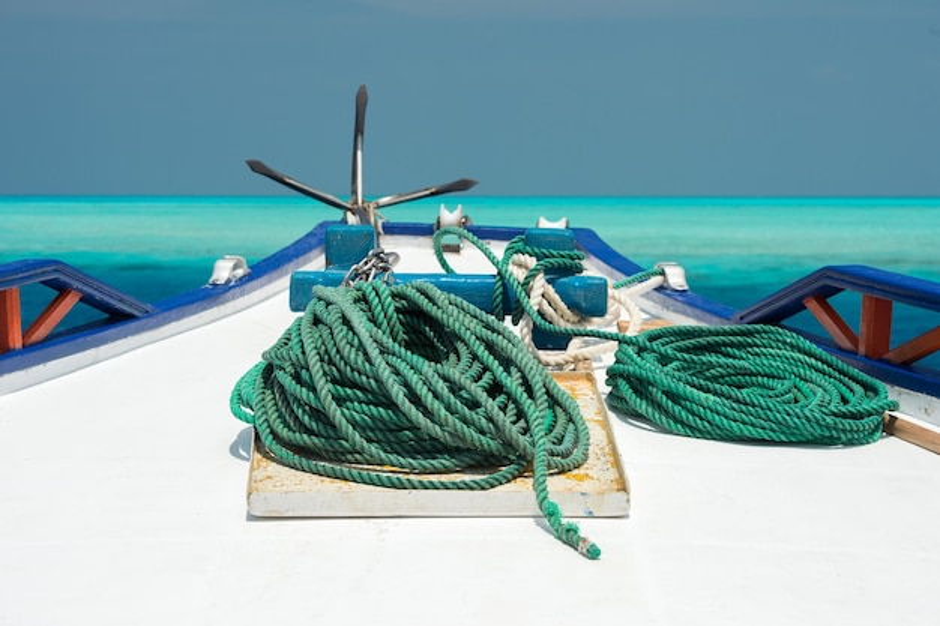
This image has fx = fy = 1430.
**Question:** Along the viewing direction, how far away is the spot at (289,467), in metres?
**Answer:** 2.57

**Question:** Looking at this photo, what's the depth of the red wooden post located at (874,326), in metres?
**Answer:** 3.25

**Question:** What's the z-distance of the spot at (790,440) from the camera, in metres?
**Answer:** 2.83

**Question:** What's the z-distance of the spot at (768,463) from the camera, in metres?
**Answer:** 2.77

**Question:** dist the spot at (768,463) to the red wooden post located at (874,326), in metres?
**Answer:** 0.65

